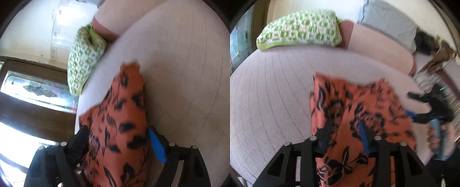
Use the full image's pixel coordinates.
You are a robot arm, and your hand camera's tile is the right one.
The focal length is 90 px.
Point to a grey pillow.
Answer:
[388, 18]

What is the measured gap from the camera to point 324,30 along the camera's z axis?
347 millimetres

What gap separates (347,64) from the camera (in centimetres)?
36.3

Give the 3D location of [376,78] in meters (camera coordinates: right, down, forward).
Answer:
(0.140, -0.088, 0.361)

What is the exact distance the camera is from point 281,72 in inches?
8.73

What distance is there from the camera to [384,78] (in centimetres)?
39.2

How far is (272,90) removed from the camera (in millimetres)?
175

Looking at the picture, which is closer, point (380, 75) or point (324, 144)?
point (324, 144)

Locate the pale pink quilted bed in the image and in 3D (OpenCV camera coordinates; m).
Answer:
(273,93), at (-0.180, -0.012, 0.170)

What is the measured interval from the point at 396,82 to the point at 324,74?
37.7 cm

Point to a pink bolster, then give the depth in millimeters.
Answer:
(381, 43), 511 millimeters

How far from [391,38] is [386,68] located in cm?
33.5

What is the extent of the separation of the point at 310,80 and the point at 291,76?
0.06 metres

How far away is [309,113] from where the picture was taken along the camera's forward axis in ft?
0.57

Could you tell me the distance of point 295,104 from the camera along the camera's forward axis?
17.6 centimetres

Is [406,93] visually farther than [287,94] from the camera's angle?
Yes

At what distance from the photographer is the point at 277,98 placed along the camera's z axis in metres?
0.17

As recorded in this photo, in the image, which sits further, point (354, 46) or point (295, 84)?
point (354, 46)

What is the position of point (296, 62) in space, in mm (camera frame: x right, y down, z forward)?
(-175, -131, 273)

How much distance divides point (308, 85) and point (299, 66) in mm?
111
